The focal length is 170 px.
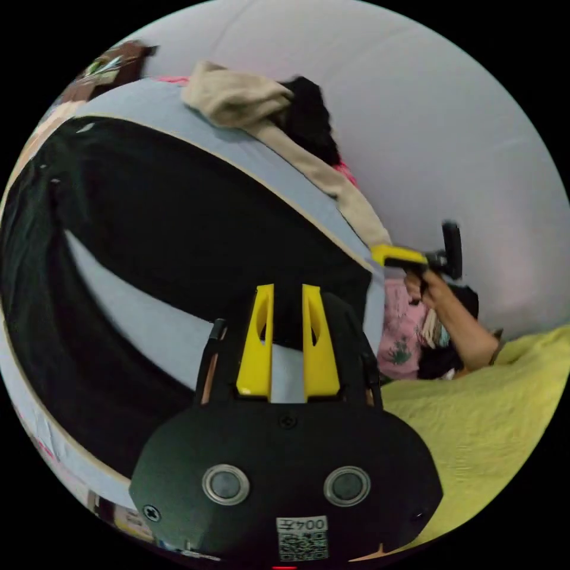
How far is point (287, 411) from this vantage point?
0.157ft

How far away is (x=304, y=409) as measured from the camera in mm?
48

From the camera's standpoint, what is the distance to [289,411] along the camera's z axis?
0.157 ft
